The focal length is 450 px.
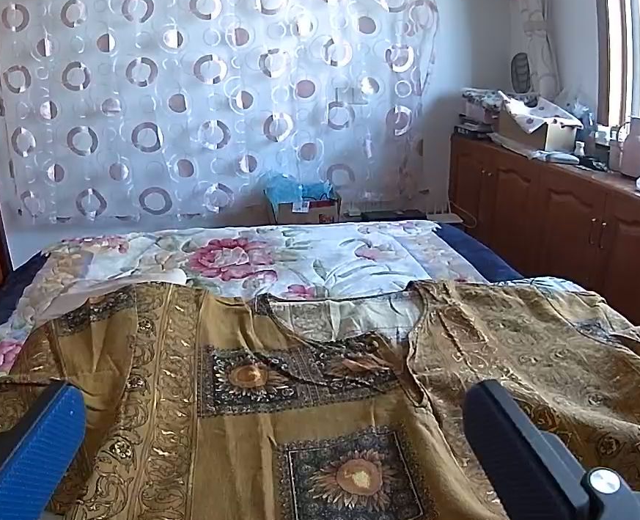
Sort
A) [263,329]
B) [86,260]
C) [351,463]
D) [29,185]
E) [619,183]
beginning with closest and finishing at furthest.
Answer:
[351,463] < [263,329] < [86,260] < [619,183] < [29,185]

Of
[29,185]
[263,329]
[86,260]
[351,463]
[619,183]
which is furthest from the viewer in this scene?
[29,185]

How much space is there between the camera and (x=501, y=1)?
198.6 centimetres

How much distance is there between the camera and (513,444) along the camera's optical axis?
0.082 meters

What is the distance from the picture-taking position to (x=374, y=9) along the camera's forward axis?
6.219 feet

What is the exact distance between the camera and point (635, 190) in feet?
4.151

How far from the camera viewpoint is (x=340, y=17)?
1.883m

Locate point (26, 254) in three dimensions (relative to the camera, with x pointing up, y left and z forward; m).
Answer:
(0.031, 1.470, 1.947)

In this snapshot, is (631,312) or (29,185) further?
(29,185)

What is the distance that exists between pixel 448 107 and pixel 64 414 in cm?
232.6

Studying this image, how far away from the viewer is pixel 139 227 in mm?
2027

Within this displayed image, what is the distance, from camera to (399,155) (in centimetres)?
218.5

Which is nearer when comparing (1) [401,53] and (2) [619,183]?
(2) [619,183]

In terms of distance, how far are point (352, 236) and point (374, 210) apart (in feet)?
2.608

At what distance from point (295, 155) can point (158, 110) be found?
66.6 centimetres

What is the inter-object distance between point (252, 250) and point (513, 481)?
1.242 m

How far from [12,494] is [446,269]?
1.223m

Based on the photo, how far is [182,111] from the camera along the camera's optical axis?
189.0 centimetres

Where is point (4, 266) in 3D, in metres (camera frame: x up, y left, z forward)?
(-0.019, 0.924, 1.110)

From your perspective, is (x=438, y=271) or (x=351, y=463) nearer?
(x=351, y=463)

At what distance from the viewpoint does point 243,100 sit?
6.356ft

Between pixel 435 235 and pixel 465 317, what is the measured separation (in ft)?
3.480

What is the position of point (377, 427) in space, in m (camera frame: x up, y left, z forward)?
(-0.125, -0.045, 0.324)
